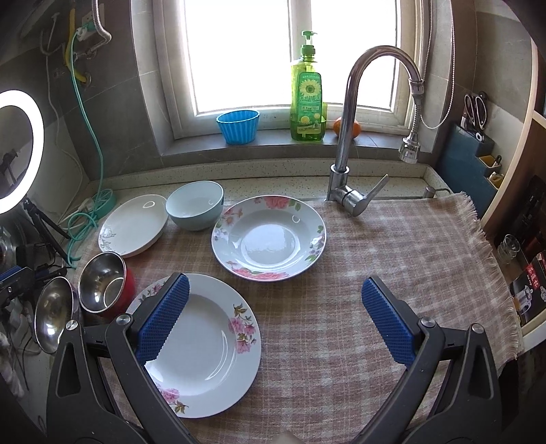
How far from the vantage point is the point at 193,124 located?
0.565m

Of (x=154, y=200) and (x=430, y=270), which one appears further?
(x=154, y=200)

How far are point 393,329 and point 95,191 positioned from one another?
860mm

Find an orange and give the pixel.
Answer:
(355,128)

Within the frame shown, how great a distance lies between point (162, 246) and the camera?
1.147 feet

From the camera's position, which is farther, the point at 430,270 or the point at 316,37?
the point at 316,37

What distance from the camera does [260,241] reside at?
0.351m

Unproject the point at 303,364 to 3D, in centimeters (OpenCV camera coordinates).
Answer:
(3.7, 18.2, 21.0)

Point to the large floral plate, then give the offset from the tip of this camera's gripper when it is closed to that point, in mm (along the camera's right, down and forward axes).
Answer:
(208, 348), offset (-84, 130, 89)

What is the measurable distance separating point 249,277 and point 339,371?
17.2 cm

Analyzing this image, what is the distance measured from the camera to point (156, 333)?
0.229ft

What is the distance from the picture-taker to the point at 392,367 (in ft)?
0.621

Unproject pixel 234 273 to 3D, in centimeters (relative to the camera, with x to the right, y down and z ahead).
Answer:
(-5.2, 7.6, 27.0)

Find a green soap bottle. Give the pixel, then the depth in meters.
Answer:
(307, 99), 0.429 meters

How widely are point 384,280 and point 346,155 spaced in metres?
0.222

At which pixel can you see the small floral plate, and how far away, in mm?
(269, 237), 357 mm

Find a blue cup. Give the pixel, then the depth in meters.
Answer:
(238, 126), 0.467 meters

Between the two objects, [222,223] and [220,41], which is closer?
[222,223]

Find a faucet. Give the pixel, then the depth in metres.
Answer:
[347, 143], 0.335 metres

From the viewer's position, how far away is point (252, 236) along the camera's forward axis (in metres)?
0.360

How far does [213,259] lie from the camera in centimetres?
32.7

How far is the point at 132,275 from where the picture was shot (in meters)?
0.281

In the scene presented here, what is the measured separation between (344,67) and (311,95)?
0.229m
